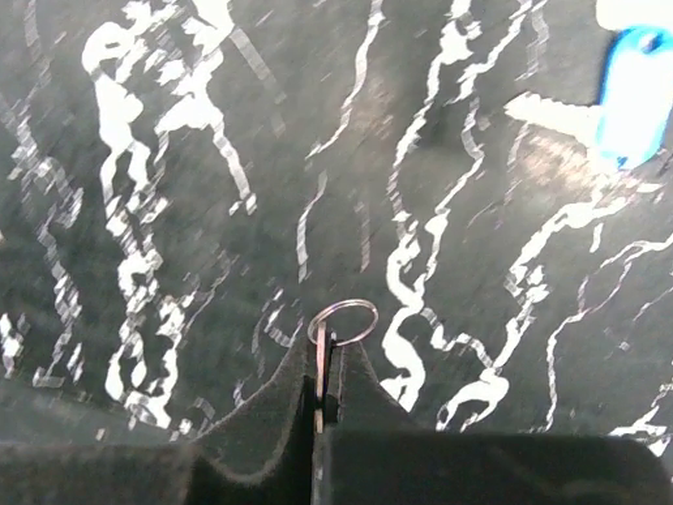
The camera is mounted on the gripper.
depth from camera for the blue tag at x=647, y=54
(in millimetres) Its depth is about 184 mm.
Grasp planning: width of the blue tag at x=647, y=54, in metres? Approximately 0.024 m.
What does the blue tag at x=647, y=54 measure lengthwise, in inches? It's about 1.9 in long.
